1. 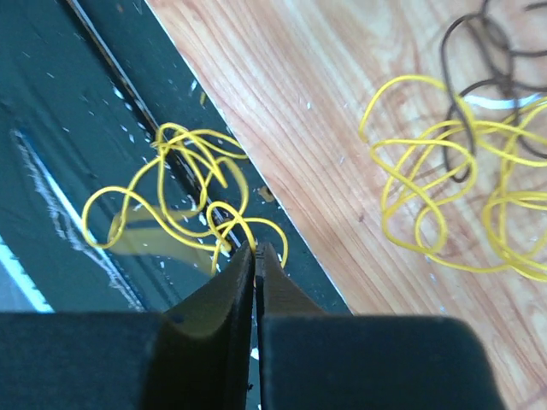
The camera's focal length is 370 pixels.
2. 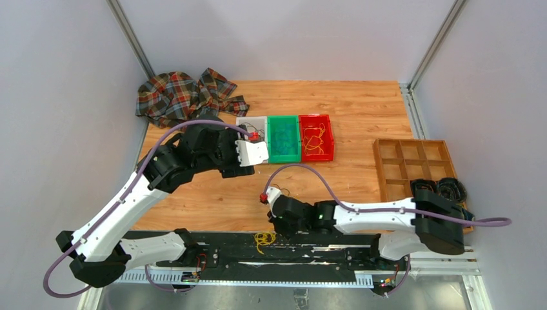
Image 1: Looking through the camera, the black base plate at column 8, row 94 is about 7.8 inches away.
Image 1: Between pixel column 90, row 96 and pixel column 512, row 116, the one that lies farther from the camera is pixel column 90, row 96.
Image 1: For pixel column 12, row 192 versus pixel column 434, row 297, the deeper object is pixel column 12, row 192.
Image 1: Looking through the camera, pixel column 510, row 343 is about 7.0 inches away.
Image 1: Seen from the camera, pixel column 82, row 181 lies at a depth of 8.0 inches.
